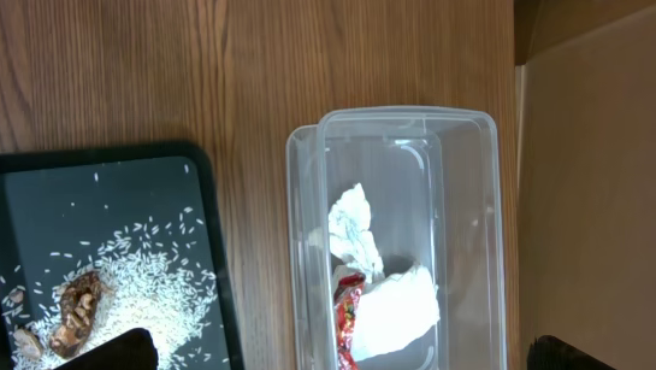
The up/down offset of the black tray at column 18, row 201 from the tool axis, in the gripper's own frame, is 5.8 cm down.
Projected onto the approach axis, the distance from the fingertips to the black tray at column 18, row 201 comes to 21.5 cm.
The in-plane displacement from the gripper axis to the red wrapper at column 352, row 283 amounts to 0.7 cm right and 15.5 cm down.
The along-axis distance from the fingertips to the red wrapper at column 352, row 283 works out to 23.9 cm.
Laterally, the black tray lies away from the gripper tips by 26.6 cm left.
